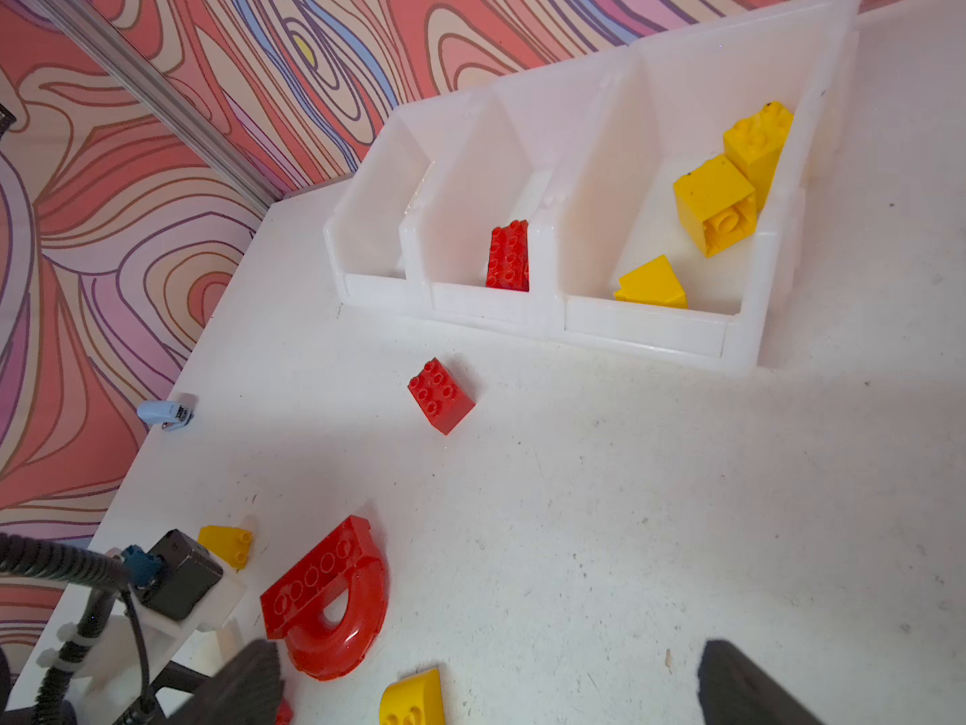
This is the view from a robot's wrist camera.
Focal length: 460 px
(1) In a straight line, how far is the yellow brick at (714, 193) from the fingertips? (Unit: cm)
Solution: roughly 28.1 centimetres
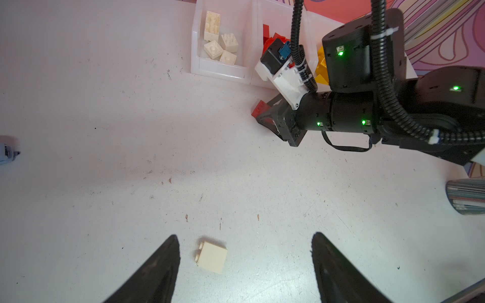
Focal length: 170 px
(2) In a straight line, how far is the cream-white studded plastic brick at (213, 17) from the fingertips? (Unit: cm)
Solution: roughly 44.8 centimetres
